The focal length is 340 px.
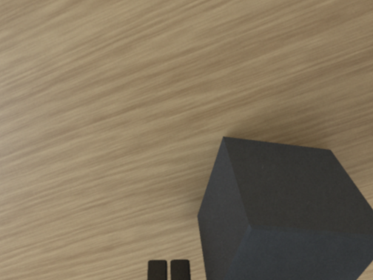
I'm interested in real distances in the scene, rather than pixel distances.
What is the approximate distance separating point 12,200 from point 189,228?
7.1 cm

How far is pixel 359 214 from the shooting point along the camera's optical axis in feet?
0.322

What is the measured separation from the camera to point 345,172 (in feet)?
0.374

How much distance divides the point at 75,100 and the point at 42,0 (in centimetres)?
3.0

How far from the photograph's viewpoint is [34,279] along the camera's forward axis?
157mm

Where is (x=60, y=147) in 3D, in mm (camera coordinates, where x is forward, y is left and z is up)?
(115, 43, -3)

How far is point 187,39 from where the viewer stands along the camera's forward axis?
0.097 metres

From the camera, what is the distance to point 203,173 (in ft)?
0.418

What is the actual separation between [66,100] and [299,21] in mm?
73

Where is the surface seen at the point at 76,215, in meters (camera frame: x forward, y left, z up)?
(0.135, 0.044, -0.030)

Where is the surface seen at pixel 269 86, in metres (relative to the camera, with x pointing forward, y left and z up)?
(0.109, -0.026, 0.017)

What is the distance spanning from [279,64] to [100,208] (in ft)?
0.277

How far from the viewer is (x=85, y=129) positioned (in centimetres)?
11.2

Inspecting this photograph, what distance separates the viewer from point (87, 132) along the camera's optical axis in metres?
0.113

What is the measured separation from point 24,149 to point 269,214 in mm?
82

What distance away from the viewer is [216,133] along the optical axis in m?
0.117

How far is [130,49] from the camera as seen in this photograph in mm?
97
